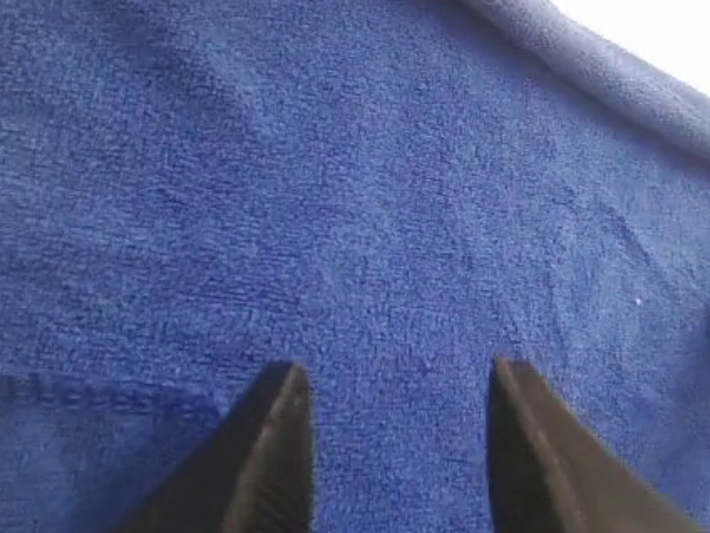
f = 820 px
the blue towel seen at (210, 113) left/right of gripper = left
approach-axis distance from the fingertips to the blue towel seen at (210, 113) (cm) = 7
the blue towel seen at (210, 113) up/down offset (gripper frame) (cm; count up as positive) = 3
